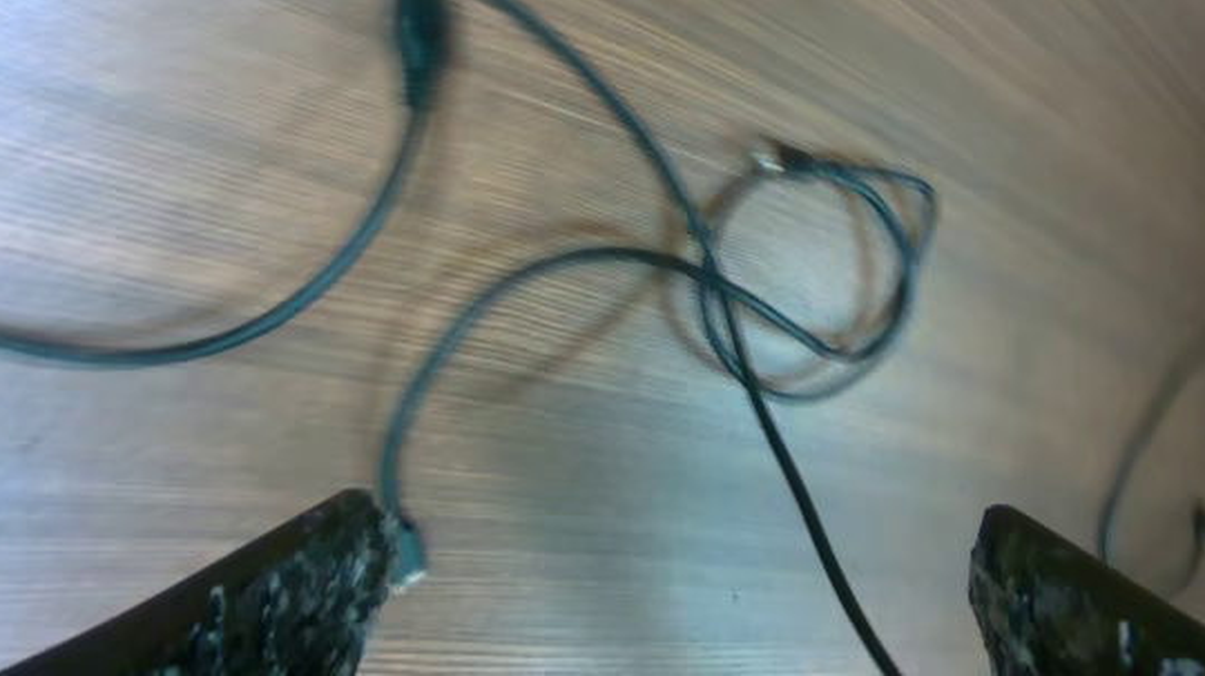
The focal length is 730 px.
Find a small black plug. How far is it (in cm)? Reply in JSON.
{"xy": [422, 7], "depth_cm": 25.0}
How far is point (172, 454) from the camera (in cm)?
24.4
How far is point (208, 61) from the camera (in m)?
0.23
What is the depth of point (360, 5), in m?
0.24
